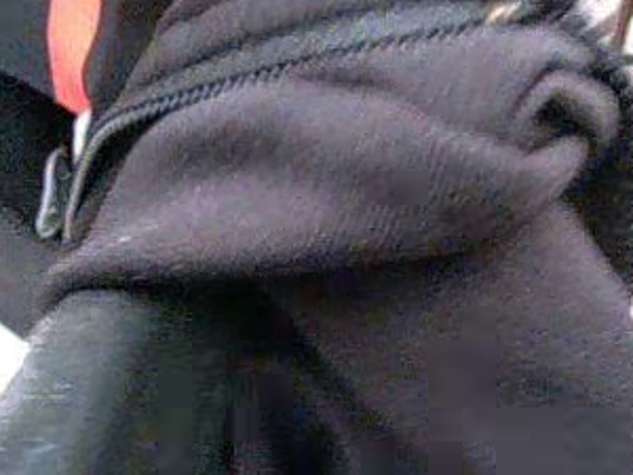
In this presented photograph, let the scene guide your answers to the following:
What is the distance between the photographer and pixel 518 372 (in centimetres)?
7.6

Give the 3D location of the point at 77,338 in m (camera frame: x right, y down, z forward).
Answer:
(-0.018, 0.008, 0.067)

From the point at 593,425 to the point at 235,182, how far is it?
0.038m

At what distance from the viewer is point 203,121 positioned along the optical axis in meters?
0.079

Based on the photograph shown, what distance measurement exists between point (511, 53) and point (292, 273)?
2.7 centimetres

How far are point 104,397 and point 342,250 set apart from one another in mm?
23

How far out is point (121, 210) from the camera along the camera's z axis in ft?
0.265

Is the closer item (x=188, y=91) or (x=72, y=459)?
(x=72, y=459)

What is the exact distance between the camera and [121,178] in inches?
3.31

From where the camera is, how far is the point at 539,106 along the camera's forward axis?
7.3 centimetres

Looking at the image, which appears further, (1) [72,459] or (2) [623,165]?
(2) [623,165]

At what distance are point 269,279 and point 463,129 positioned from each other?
21 millimetres

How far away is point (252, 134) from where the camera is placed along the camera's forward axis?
77 mm

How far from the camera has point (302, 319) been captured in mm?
81

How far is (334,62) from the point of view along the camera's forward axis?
0.077 meters

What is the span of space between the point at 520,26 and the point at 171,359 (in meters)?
0.042

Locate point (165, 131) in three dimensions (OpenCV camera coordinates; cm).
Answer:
(-1.4, -1.0, 8.2)

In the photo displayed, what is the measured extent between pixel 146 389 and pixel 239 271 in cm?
1.3

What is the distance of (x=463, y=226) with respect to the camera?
7.2cm

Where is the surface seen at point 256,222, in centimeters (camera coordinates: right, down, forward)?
(-0.5, -0.1, 7.3)
